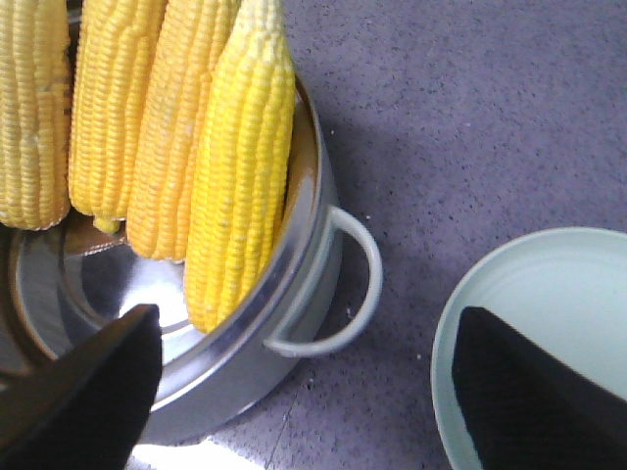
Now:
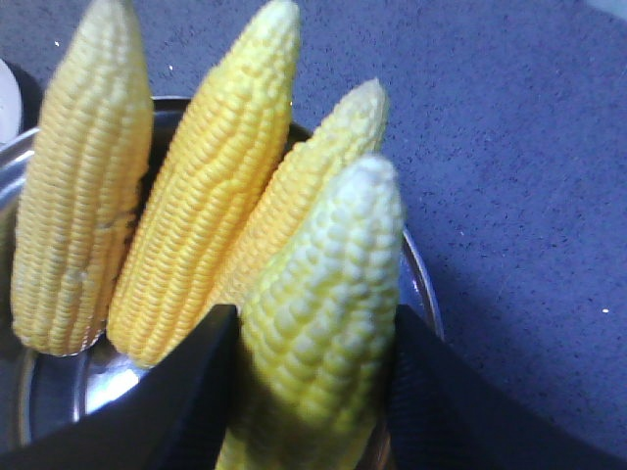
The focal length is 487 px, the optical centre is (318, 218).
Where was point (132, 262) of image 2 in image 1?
[75, 126]
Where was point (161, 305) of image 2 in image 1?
[106, 153]
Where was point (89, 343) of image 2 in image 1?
[58, 216]
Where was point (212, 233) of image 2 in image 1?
[129, 77]
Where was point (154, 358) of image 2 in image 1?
[114, 207]
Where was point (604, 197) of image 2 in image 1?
[469, 46]
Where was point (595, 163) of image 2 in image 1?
[458, 22]
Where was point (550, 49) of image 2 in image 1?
out of view
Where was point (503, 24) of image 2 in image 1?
out of view
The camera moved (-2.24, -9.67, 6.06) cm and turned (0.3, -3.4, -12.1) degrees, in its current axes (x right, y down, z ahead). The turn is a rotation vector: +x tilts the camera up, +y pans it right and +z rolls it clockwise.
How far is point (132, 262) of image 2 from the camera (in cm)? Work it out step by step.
Same point in image 1: (75, 126)
Lens distortion: small
Without the rotation = (75, 126) rotated by (-0.3, 3.4, 12.1) degrees = (134, 86)
Shift in y = 86 - 262 = -176 px
Pixels from centre = 86 - 218 = -132 px
Depth = (focal length * move down - pixels from centre * move ahead) / shift = (487 * (-9.67) - (-132) * 6.06) / (-176) = (-4709.29 - (-799.92)) / (-176) = -3909.37 / (-176) = 22.2 cm
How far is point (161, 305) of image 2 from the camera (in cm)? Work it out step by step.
Same point in image 1: (106, 153)
Lens distortion: small
Without the rotation = (106, 153) rotated by (-0.3, 3.4, 12.1) degrees = (157, 118)
Shift in y = 118 - 305 = -187 px
Pixels from centre = 118 - 218 = -100 px
Depth = (focal length * move down - pixels from centre * move ahead) / shift = (487 * (-9.67) - (-100) * 6.06) / (-187) = (-4709.29 - (-606)) / (-187) = -4103.29 / (-187) = 21.9 cm
